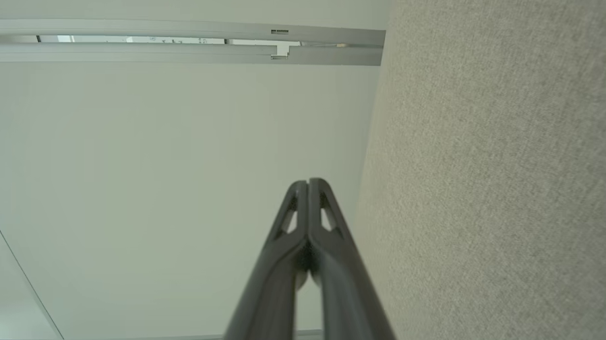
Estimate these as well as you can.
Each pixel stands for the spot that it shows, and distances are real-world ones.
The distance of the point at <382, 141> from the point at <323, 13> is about 0.404 m.
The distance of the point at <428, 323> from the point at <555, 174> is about 0.172 m.
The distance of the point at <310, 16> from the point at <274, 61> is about 0.116 m.
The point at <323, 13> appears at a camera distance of 0.664 m.
